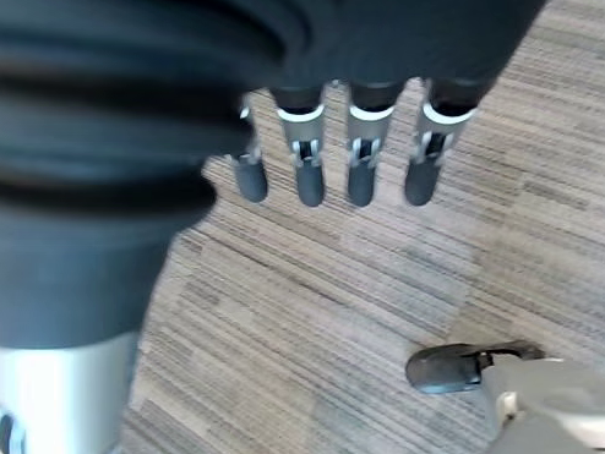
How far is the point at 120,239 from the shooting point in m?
0.07

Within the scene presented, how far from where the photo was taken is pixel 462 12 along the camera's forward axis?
3.18 inches

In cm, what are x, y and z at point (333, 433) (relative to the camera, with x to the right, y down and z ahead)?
(4.8, 32.0, 57.1)

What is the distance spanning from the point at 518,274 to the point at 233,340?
464mm

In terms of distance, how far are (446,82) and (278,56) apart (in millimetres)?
65

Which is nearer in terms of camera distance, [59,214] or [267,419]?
[59,214]

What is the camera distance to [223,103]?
0.240 feet

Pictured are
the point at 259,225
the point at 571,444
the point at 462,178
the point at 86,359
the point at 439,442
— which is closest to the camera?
the point at 86,359

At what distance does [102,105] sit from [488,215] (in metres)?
0.60

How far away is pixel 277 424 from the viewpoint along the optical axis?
603 millimetres

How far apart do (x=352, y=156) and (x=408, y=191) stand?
0.102ft

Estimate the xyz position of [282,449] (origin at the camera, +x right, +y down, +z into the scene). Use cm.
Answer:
(-3.2, 35.6, 59.1)

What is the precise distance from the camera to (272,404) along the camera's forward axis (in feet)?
2.01

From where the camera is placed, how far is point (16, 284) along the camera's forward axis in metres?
0.07

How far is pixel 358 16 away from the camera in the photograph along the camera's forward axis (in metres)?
0.08

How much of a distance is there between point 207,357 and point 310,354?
193 millimetres

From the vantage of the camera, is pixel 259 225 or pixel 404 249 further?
pixel 259 225

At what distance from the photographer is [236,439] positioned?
0.62 metres

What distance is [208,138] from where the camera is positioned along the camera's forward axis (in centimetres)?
7.2

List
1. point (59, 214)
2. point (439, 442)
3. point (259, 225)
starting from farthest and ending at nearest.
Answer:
1. point (259, 225)
2. point (439, 442)
3. point (59, 214)

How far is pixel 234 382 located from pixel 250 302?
0.453 feet

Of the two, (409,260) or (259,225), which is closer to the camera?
(409,260)

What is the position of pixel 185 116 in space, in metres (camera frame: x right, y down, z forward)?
(-0.019, -0.018, 0.067)
